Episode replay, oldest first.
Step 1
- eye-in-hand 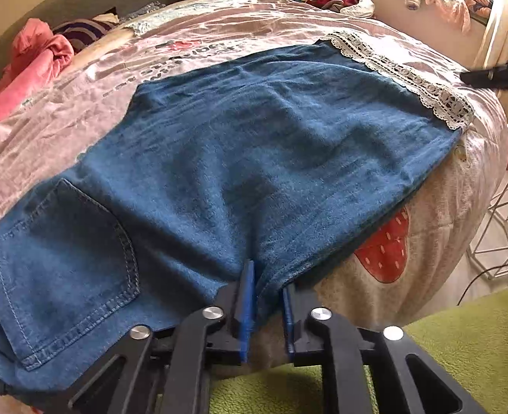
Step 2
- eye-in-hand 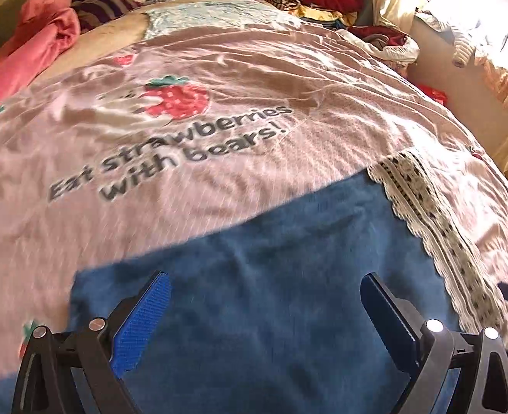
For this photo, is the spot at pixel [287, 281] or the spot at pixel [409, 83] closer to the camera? The spot at pixel [287, 281]
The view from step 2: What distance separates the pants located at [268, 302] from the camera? ~4.8 inches
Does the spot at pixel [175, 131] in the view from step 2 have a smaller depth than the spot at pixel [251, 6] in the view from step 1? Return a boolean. True
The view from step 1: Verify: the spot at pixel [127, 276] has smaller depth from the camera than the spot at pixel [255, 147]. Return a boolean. True
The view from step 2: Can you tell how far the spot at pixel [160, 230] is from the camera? ~6.1 inches
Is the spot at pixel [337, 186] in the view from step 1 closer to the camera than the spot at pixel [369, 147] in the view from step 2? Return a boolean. True
